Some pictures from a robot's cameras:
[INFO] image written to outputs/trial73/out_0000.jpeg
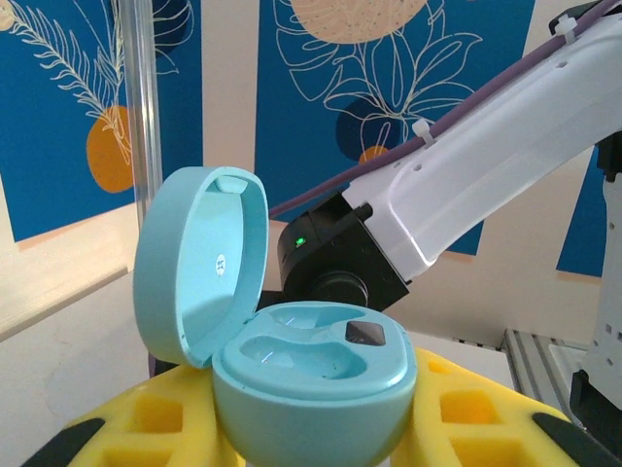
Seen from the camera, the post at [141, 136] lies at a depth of 0.746 meters.
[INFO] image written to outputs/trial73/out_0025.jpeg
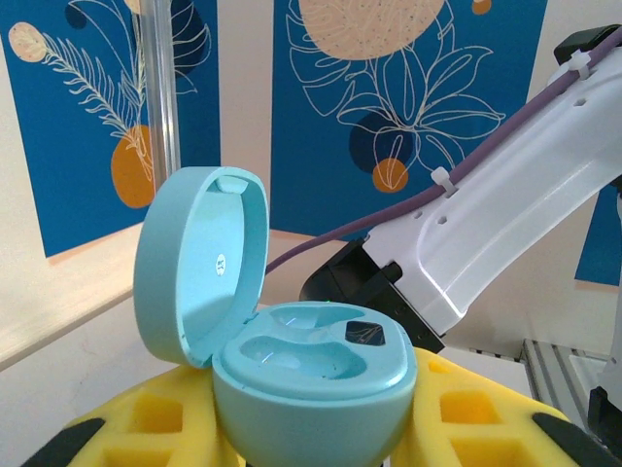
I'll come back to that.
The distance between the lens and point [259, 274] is 0.110 meters.
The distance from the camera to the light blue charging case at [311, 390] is 0.065 meters.
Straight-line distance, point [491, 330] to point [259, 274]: 0.683 meters.
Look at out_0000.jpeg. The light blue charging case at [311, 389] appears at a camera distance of 0.066 meters.
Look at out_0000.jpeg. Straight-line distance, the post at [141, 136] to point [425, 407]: 0.795 meters.
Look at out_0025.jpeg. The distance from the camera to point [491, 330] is 0.681 meters.
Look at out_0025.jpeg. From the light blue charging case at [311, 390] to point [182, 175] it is 0.048 meters.
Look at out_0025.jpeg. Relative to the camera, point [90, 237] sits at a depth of 0.666 meters.
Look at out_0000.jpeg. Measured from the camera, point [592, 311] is 0.621 meters away.
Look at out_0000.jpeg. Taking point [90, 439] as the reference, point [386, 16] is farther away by 0.524 meters.
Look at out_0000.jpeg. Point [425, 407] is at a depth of 0.070 meters.
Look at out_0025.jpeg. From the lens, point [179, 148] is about 0.794 meters away.
